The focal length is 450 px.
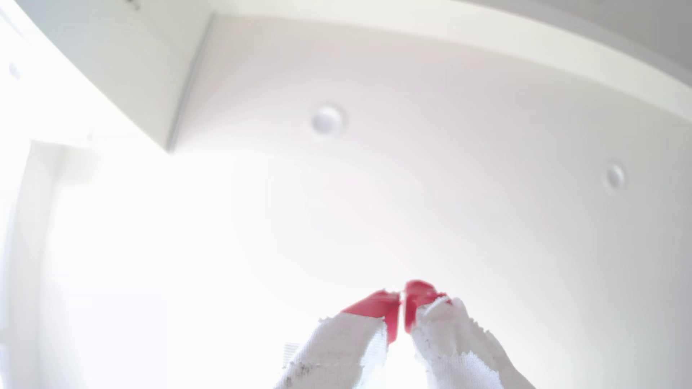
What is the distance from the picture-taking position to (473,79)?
1.939 ft

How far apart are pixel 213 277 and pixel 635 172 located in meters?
0.640

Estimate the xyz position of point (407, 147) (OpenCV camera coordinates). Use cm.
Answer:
(5.6, -7.2, 57.1)

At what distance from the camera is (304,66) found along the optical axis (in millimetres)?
582

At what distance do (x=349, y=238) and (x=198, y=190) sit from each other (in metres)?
0.209

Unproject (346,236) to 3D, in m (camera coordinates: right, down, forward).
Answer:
(-0.021, 0.040, 0.550)

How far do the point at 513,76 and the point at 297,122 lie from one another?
31.7cm

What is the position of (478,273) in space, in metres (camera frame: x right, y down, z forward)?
(0.146, 0.090, 0.550)

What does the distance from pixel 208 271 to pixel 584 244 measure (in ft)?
1.690

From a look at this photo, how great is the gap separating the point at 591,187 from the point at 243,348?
1.745 feet

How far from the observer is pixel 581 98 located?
0.596 metres

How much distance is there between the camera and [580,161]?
580 mm

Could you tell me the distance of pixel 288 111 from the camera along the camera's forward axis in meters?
0.571

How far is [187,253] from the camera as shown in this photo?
541 millimetres

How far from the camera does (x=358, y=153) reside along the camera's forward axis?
567 mm

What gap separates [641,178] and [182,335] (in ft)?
2.365

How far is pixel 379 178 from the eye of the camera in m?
0.563

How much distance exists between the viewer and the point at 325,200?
0.556 metres
